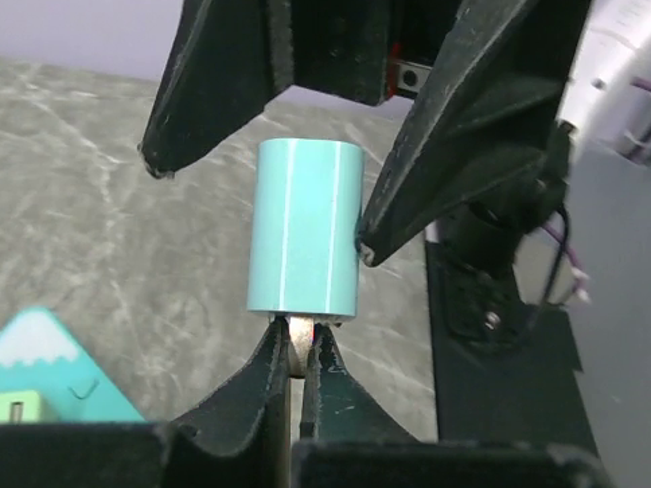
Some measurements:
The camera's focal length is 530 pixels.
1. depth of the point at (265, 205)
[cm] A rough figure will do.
13 centimeters.
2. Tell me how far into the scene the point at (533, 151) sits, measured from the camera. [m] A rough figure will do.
0.16 meters.
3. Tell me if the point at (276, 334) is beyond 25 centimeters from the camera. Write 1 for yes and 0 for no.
0
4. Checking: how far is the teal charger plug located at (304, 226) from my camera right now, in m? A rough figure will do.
0.12 meters.
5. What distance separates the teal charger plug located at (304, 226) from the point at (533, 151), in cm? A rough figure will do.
8 centimeters.
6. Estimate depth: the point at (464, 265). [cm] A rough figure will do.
47 centimeters.
